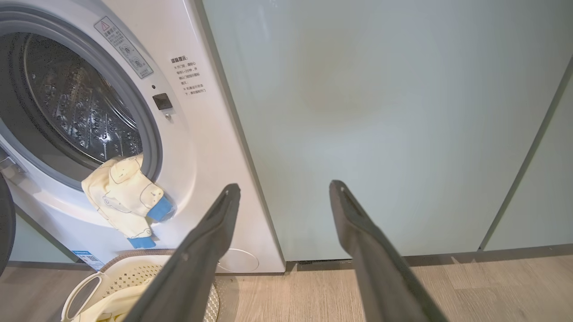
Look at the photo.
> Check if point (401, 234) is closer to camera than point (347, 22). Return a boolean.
False
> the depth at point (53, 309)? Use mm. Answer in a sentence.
I'd say 613mm.
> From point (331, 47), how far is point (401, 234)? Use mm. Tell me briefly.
Looks like 381mm.
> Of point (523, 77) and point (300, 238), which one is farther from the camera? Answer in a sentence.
It's point (300, 238).
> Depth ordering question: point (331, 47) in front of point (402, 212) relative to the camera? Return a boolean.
True
